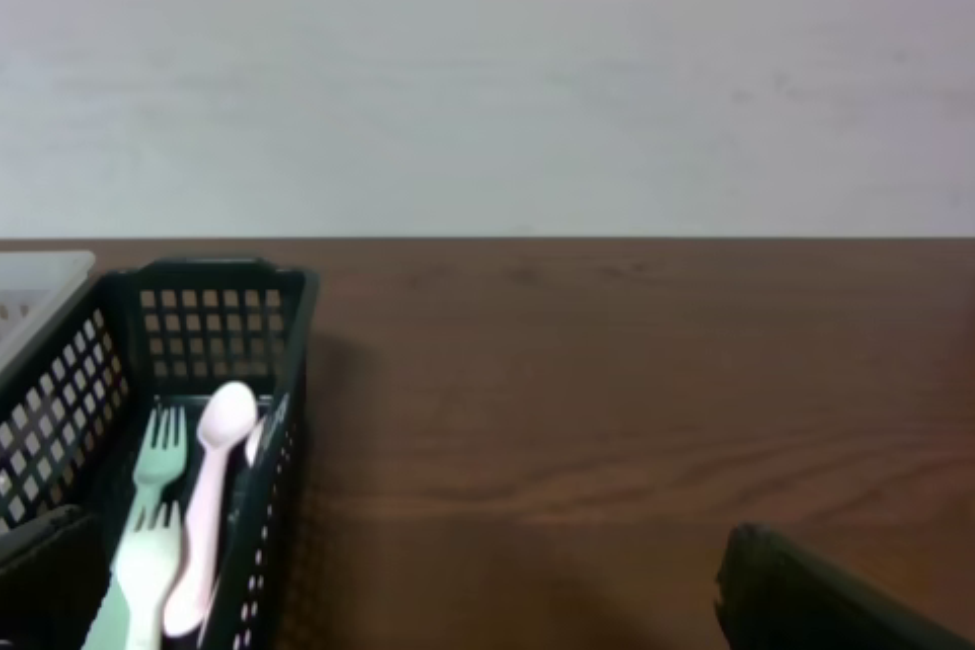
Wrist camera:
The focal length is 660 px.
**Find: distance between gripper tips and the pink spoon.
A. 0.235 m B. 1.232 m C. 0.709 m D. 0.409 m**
A.

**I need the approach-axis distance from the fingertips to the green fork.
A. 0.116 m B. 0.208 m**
B.

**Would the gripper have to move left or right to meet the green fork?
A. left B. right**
A.

